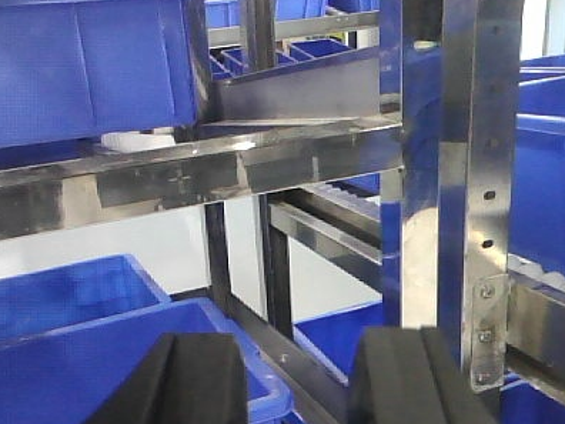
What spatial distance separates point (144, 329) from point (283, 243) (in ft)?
1.395

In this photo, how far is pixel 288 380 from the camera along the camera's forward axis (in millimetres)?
1014

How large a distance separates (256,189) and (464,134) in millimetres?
200

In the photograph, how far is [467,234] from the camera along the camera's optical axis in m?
0.639

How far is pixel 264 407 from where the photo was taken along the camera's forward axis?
22.81 inches

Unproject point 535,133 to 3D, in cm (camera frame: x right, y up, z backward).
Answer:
(25.8, 8.0, -71.6)

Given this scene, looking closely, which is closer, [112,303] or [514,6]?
[514,6]

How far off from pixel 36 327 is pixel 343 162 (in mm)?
843

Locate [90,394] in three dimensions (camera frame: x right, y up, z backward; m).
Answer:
(-0.229, -0.218, -0.858)

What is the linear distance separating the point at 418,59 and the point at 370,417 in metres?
0.474

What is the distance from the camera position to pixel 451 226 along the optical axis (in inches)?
25.26

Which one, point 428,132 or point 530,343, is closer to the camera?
point 428,132

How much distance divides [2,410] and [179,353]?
0.805 meters

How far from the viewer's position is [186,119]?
0.884m

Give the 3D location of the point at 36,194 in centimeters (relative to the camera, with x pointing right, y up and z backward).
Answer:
(-16.1, 1.1, -46.9)

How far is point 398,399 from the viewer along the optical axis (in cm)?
9.7

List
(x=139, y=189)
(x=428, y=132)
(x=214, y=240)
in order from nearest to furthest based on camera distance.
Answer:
(x=139, y=189) → (x=428, y=132) → (x=214, y=240)

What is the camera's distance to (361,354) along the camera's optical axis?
11.2cm

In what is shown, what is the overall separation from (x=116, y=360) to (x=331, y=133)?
1.550 ft

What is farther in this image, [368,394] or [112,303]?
[112,303]

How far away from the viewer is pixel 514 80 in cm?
60.1

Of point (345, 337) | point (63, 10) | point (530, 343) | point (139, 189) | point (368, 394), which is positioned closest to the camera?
point (368, 394)

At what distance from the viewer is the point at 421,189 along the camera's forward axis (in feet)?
1.879
